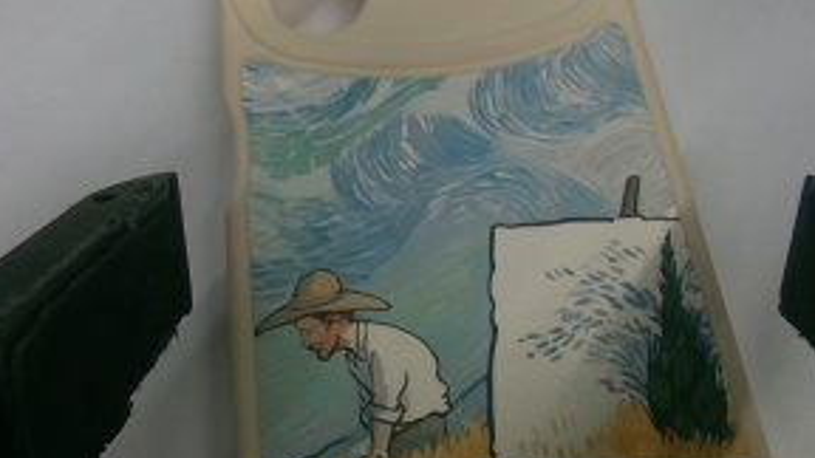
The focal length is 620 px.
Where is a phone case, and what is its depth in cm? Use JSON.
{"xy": [482, 340], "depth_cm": 9.7}
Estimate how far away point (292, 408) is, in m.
0.092
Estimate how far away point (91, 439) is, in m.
0.065
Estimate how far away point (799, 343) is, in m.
0.112
